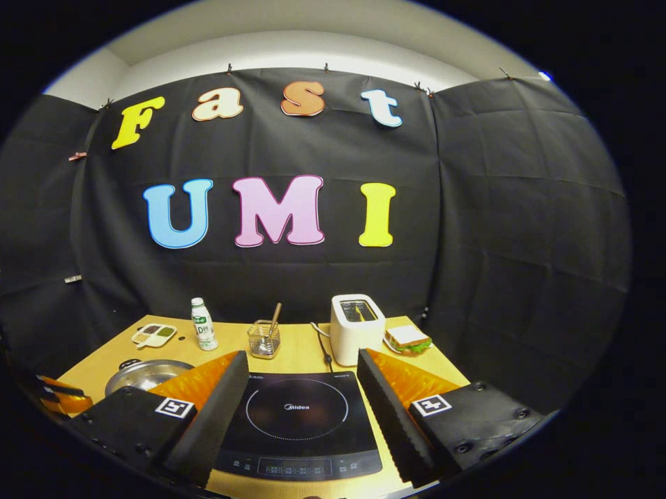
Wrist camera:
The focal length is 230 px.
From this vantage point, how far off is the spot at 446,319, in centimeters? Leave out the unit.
101.2
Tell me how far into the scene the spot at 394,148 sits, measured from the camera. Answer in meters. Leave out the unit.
1.002
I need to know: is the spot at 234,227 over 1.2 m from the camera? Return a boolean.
False
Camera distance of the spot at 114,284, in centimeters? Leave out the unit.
67.4
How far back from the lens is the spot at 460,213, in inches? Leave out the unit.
38.8
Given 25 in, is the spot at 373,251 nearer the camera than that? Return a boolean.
False
